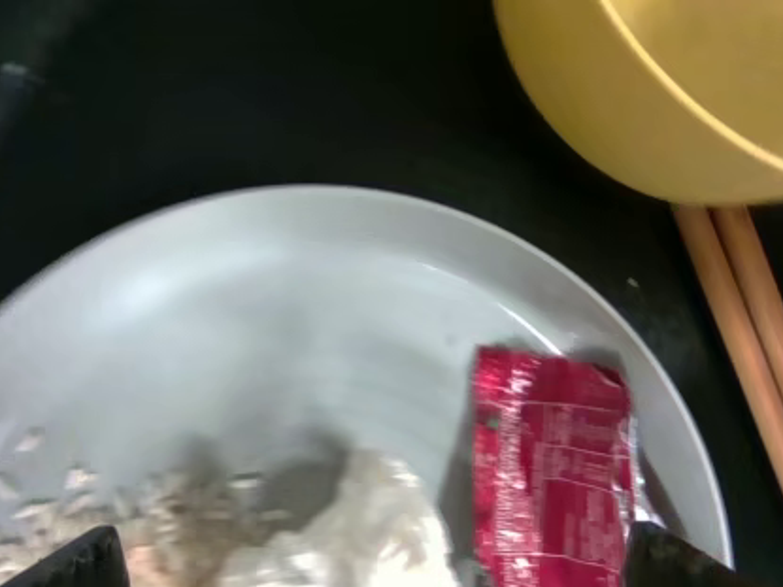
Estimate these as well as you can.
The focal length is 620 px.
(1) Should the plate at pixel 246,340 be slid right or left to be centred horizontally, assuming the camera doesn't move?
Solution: Right.
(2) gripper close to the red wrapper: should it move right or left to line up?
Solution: Right.
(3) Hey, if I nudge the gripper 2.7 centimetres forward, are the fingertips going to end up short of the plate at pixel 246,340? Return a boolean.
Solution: True
